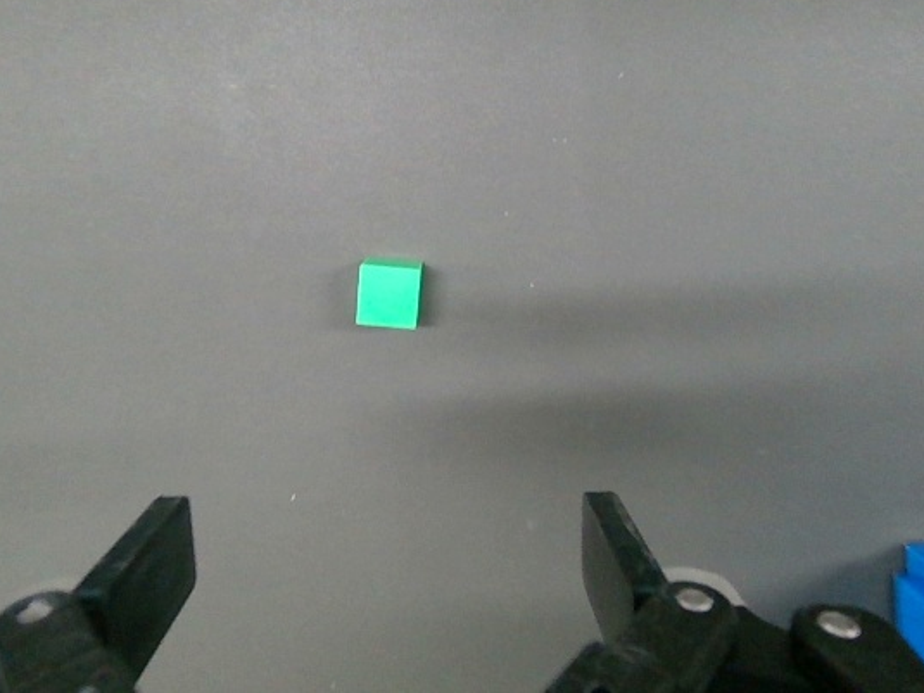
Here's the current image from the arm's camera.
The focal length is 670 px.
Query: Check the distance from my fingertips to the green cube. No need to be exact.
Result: Around 23 cm to the green cube.
